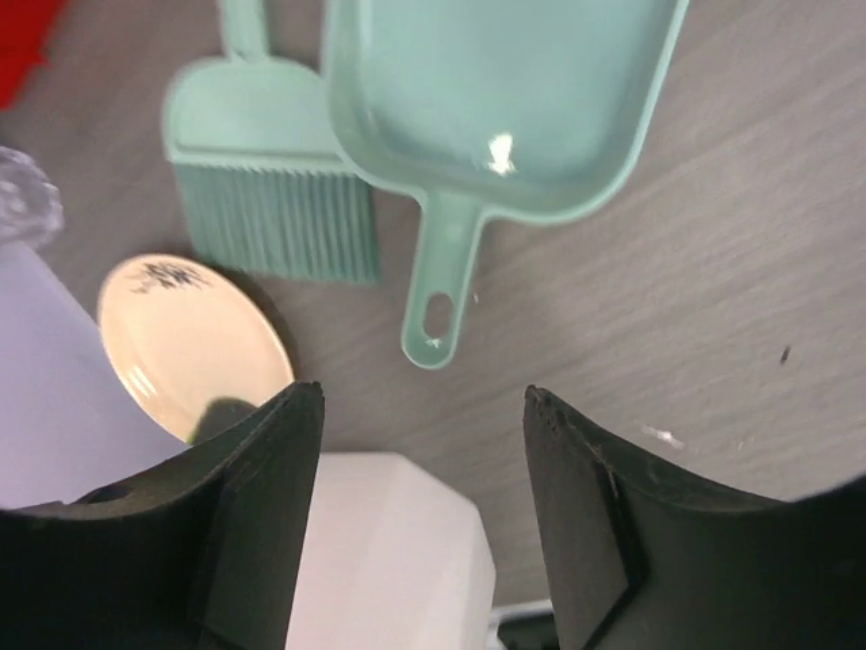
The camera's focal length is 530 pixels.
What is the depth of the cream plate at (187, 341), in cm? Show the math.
Real span ≈ 11.2 cm
Opposite edges: (136, 257), (224, 398)
Span in the image = √((224 - 136)² + (398 - 257)²) = 166 px
Depth = focal length · real span / span in the image = 530 · 11.2 / 166 = 35.8 cm
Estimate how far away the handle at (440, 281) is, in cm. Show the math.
Real span ≈ 2.8 cm
Opposite edges: (411, 276), (468, 286)
Span in the image = √((468 - 411)² + (286 - 276)²) = 58 px
Depth = focal length · real span / span in the image = 530 · 2.8 / 58 = 25.6 cm
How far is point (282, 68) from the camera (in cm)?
26.0
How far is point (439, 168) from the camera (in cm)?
25.9
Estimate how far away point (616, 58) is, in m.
0.215
